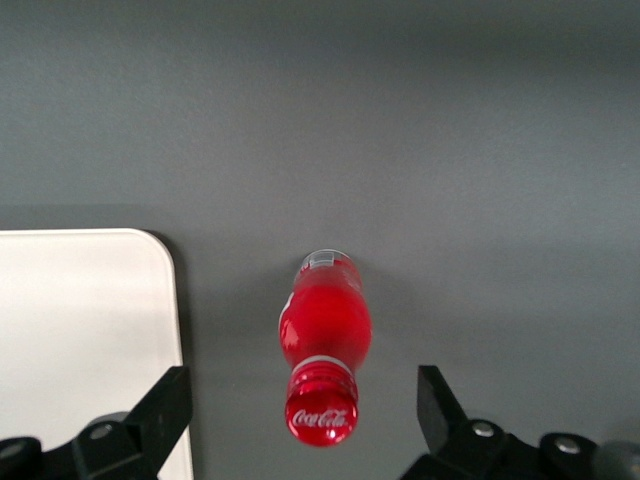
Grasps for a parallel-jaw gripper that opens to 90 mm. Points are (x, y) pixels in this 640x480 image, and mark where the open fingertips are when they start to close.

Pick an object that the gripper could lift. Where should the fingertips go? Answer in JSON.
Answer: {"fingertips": [[263, 377], [379, 374]]}

